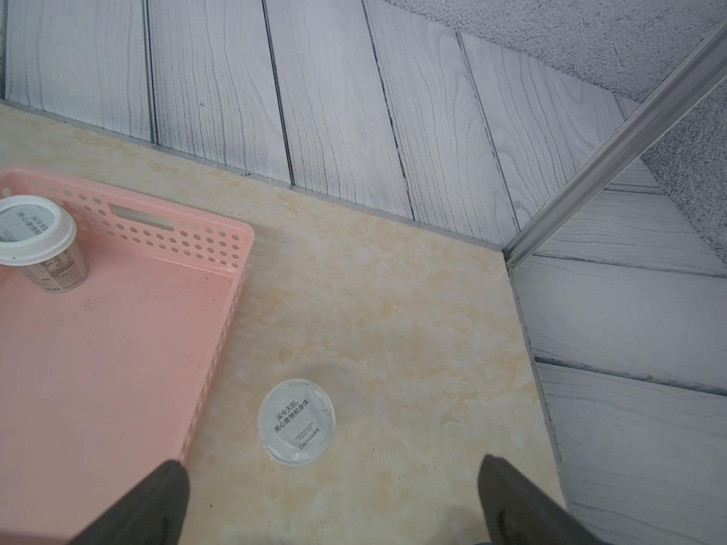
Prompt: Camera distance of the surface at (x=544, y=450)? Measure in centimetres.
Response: 40.0 centimetres

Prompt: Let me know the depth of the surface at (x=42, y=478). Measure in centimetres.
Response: 21.9 centimetres

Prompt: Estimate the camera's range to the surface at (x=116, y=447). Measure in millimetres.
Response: 246 millimetres

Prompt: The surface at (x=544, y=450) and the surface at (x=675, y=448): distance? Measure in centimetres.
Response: 12.7 centimetres

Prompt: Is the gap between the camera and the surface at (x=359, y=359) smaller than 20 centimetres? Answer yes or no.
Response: no

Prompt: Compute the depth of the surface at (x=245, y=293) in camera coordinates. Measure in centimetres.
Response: 37.6 centimetres

